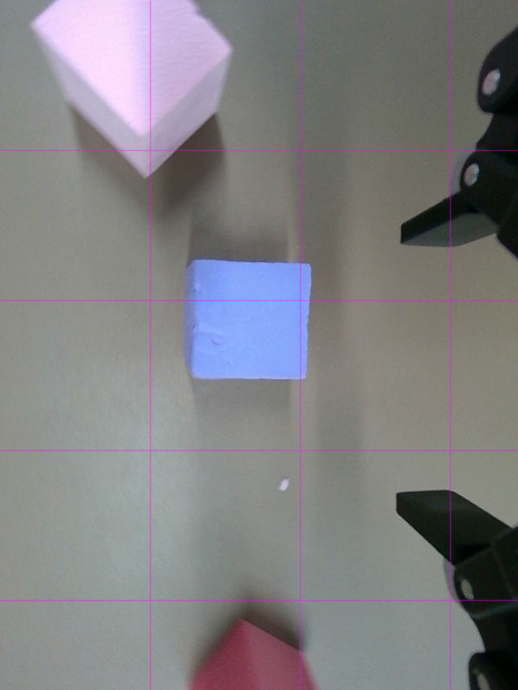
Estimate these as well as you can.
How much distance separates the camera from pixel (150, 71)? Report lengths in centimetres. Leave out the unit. 17.9
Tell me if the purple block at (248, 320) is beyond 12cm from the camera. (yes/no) Yes
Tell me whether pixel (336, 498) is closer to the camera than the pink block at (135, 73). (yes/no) No
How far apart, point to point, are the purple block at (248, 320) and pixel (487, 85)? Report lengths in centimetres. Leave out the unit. 13.3
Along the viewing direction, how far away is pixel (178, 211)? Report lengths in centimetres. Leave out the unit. 25.0
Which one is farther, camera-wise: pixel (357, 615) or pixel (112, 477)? pixel (357, 615)
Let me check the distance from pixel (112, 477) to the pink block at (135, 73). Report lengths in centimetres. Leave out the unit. 21.7
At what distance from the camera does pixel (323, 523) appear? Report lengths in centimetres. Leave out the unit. 29.2
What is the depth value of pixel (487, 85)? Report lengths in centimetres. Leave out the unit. 9.7
